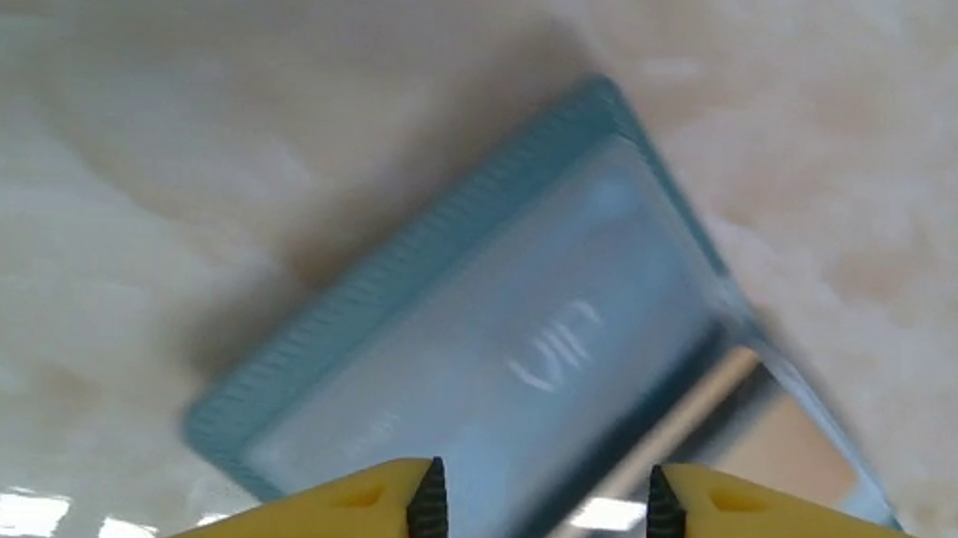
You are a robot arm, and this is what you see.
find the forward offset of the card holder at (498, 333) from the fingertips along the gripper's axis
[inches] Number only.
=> 2.2
